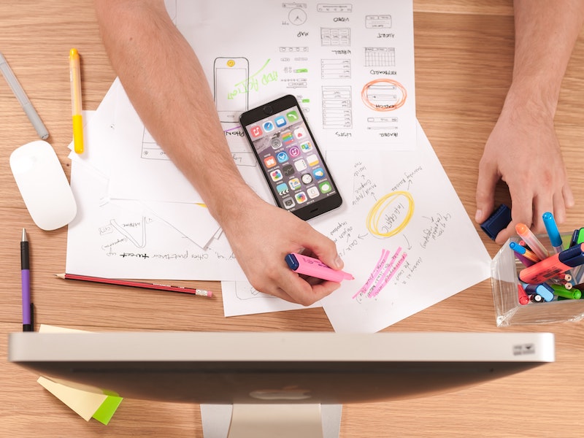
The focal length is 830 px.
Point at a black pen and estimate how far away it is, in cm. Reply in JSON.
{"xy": [26, 285], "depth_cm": 94.9}
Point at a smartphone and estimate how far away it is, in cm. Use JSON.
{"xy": [290, 158], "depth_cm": 99.1}
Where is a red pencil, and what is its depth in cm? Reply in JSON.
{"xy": [136, 284], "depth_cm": 95.6}
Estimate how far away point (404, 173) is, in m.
0.999
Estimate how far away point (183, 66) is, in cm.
98.5
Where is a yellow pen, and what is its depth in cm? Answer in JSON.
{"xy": [76, 100], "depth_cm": 100.1}
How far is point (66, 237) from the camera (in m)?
0.975
